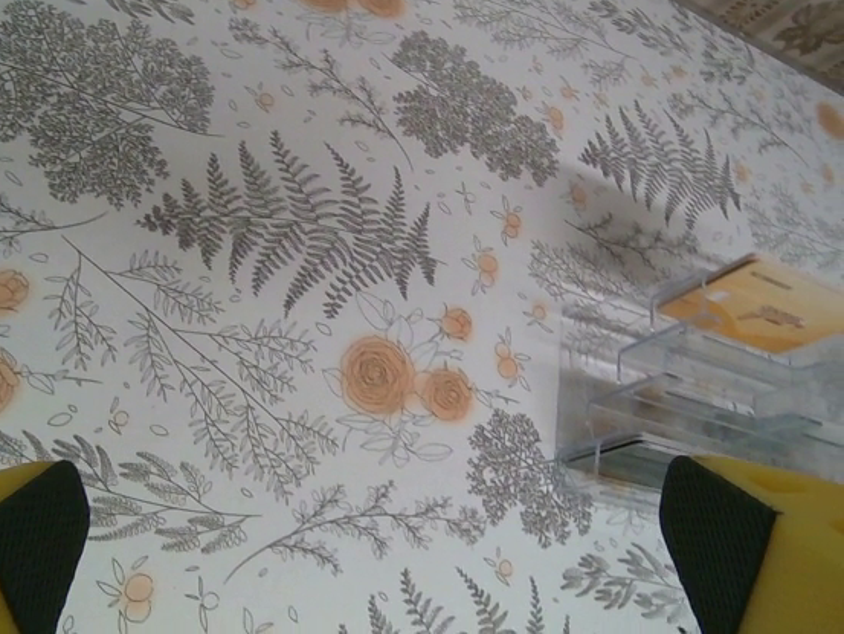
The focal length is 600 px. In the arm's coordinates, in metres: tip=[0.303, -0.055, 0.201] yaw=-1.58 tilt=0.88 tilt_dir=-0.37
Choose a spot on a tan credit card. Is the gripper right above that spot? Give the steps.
Tan credit card: at (760, 304)
Where the gripper would land: (198, 489)
Error right in the image ~ 0.238 m
Error up in the image ~ 0.078 m
Image right, in the arm's axes = (cos(yaw), sin(yaw)) = (cos(-1.58), sin(-1.58)) = (-0.009, -1.000)
Image up, in the arm's axes = (-sin(yaw), cos(yaw)) = (1.000, -0.009)
Move = error right * image right + error up * image up = 0.238 * (-0.009, -1.000) + 0.078 * (1.000, -0.009) = (0.076, -0.239) m
New position = tip + move = (0.303, -0.055) + (0.076, -0.239) = (0.379, -0.294) m
Distance to move = sqrt(0.076**2 + (-0.239)**2) = 0.251 m
Lined up (within 0.02 m)? 0.251 >= 0.02, so no
